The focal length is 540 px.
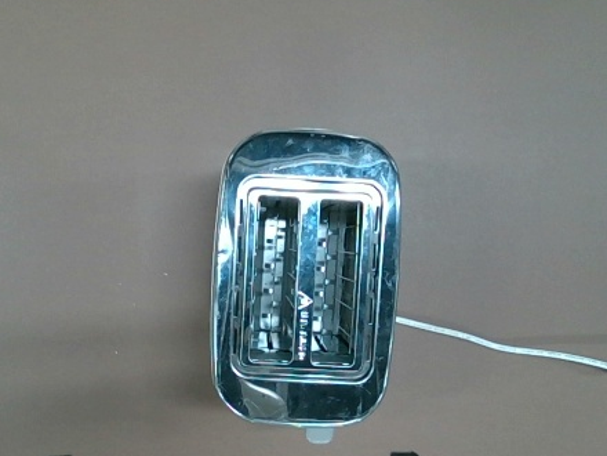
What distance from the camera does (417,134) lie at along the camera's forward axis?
2.103ft

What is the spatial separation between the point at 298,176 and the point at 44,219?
0.34 metres

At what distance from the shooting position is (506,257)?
64.5 centimetres

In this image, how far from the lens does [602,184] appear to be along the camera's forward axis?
25.87 inches

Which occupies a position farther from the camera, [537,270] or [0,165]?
[537,270]

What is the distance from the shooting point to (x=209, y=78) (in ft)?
2.04

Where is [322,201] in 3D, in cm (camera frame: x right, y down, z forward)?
(1.5, -2.2, 44.4)

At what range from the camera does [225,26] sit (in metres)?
0.63

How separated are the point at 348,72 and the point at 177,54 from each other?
198 mm

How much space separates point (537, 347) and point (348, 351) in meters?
0.30

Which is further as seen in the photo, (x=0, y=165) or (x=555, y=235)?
(x=555, y=235)

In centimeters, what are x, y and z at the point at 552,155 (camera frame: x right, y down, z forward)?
(29.2, -8.4, 65.3)

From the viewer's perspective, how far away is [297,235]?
43.9cm

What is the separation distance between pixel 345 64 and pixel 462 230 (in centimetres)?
23.6

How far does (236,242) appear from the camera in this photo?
0.44m

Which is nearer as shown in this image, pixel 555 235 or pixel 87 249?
pixel 87 249

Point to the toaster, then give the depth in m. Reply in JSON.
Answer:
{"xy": [304, 281], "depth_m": 0.440}

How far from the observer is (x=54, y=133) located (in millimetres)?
605
